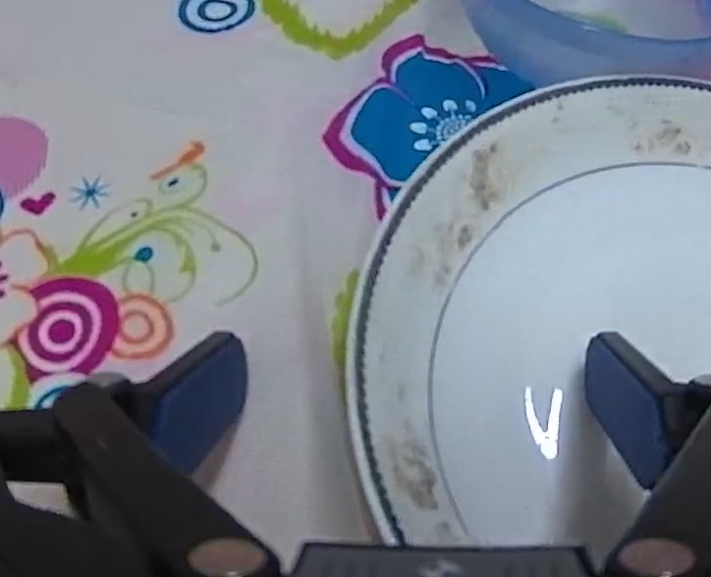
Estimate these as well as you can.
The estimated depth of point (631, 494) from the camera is 15 centimeters.
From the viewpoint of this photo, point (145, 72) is 22 centimeters away.
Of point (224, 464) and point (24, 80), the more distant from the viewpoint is point (24, 80).
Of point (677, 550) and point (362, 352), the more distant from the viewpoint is point (362, 352).
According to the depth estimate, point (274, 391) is 16 centimeters from the camera.
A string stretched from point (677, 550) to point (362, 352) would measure 9 centimeters.
